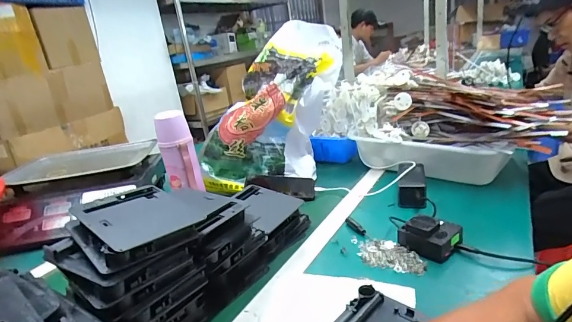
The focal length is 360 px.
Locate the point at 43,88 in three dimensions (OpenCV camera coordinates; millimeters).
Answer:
(-1119, -336, 1662)

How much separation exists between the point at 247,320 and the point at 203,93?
6.772 feet

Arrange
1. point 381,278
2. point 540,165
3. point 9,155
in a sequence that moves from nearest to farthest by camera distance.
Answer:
point 381,278 → point 540,165 → point 9,155

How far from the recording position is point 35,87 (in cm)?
163.1

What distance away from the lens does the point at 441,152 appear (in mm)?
795

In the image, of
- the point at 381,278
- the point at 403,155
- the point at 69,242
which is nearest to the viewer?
the point at 69,242

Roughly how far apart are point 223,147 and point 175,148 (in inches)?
6.70

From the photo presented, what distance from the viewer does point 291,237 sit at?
2.169 feet

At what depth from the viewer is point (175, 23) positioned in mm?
2159

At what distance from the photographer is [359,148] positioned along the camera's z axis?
90.6 cm

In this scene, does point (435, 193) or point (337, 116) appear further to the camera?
point (337, 116)

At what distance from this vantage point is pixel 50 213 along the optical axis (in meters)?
0.762

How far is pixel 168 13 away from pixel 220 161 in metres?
1.597

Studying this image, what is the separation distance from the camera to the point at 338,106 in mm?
1078

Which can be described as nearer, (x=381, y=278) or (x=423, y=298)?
(x=423, y=298)

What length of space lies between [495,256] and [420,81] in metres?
0.472

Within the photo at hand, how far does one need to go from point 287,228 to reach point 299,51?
1.742 feet

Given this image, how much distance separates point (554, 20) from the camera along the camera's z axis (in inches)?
39.78

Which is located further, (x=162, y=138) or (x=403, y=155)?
(x=403, y=155)

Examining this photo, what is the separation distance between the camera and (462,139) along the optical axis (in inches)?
29.80

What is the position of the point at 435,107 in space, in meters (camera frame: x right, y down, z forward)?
(0.333, -0.118, 0.803)

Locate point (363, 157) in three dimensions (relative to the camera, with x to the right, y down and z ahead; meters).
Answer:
(0.197, -0.010, 0.917)

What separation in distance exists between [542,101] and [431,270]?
1.578ft
